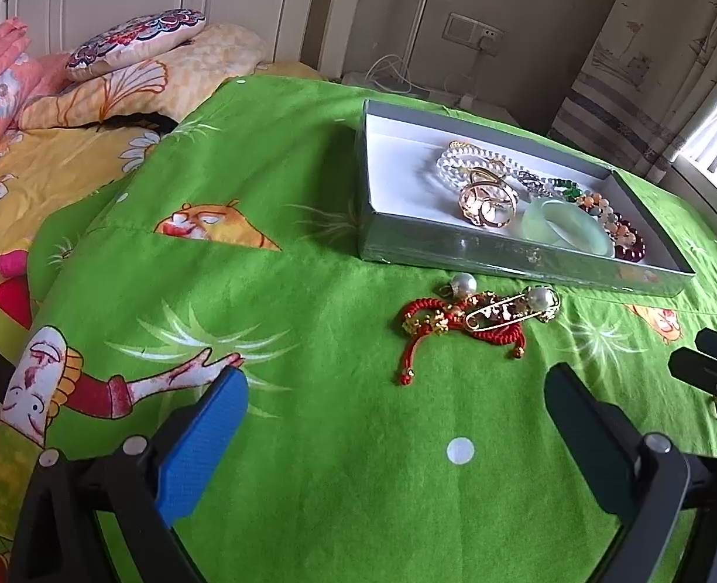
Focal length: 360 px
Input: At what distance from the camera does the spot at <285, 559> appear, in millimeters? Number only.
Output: 96
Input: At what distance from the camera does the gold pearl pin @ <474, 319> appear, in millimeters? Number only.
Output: 169
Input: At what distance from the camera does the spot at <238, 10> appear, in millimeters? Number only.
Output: 736
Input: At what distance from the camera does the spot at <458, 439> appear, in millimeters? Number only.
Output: 135
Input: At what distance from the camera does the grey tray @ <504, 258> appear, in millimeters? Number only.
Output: 190
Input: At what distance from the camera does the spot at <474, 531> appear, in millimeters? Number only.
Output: 110
